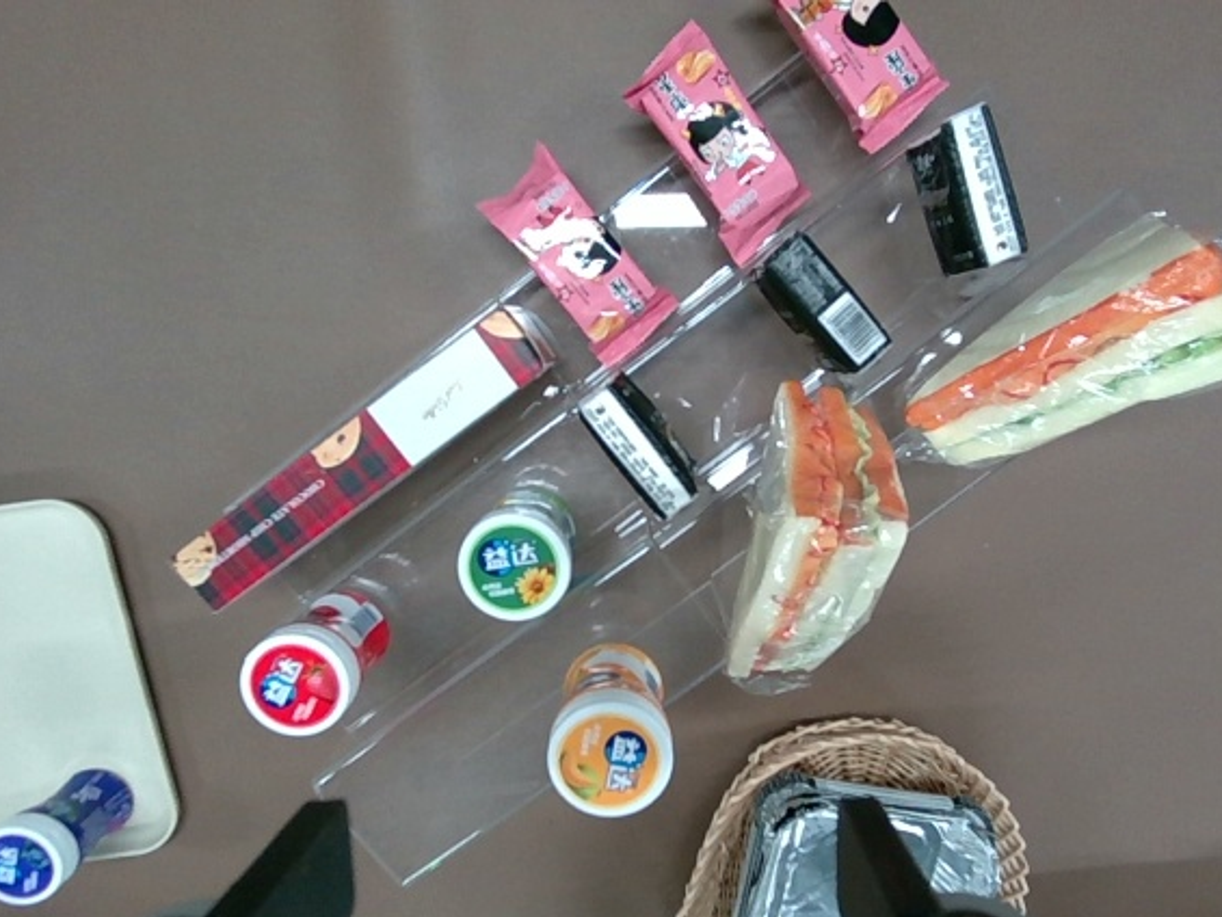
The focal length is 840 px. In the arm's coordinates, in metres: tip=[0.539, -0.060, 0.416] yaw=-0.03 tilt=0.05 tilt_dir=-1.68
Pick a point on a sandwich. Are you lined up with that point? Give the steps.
Sandwich: pixel (1143, 323)
Spot straight below the gripper: (644, 488)
Gap right in the image ≈ 0.203 m
Gap up in the image ≈ 0.093 m
Image right, in the arm's axes = (cos(yaw), sin(yaw)) = (cos(-0.03), sin(-0.03)) = (1.000, -0.030)
Image up, in the arm's axes = (-sin(yaw), cos(yaw)) = (0.030, 1.000)
Move = gap right * image right + gap up * image up = 0.203 * (1.000, -0.030) + 0.093 * (0.030, 1.000) = (0.206, 0.087) m
Target = tip + move = (0.539, -0.060) + (0.206, 0.087) = (0.745, 0.027) m
Length of the move = sqrt(0.206^2 + 0.087^2) = 0.224 m
Lined up (within 0.02 m)? 0.224 >= 0.02, so no
